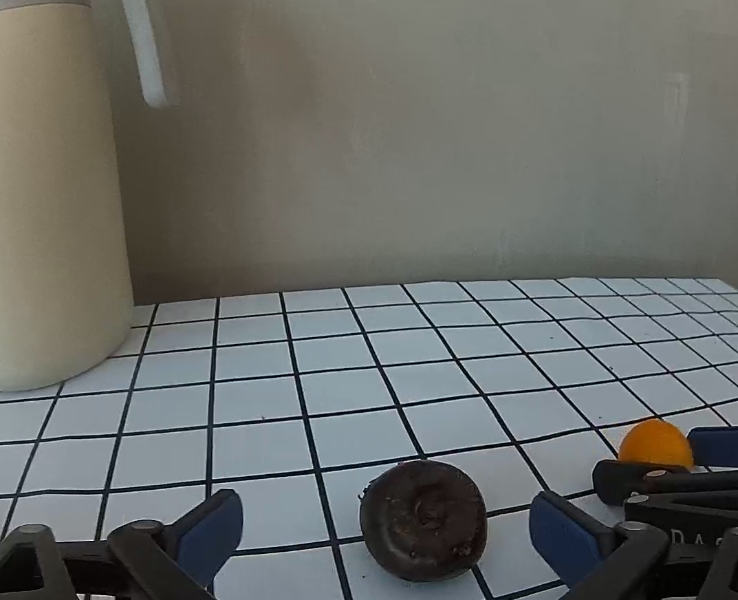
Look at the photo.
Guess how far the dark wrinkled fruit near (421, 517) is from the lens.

about 15.6 cm

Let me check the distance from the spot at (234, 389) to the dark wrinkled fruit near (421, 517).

about 14.5 cm

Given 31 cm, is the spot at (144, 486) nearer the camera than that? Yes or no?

yes

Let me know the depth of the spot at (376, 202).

about 41.1 cm

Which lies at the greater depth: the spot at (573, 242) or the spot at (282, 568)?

the spot at (573, 242)

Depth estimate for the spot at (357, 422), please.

about 24.5 cm

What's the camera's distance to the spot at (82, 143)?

about 24.5 cm

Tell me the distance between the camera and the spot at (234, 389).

about 26.8 cm

